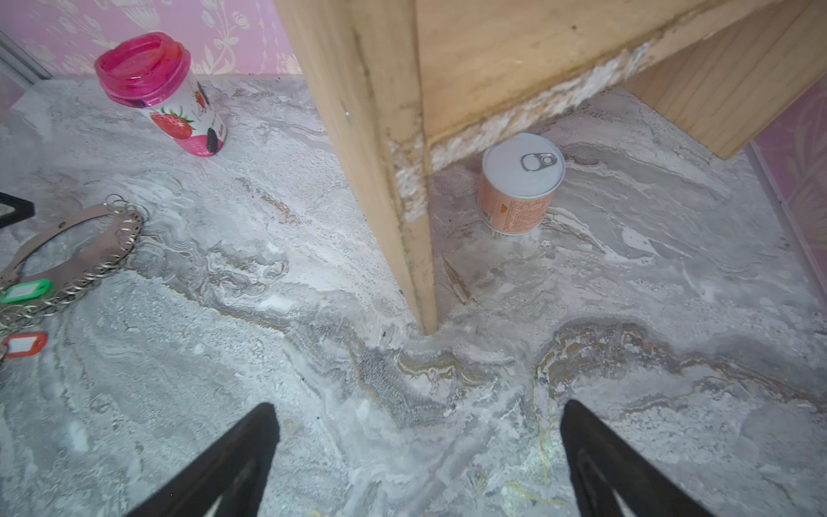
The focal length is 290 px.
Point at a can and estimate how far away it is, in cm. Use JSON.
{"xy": [519, 183], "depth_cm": 26.5}
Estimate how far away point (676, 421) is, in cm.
22.8
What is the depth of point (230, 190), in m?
0.37
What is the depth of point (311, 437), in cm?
24.4
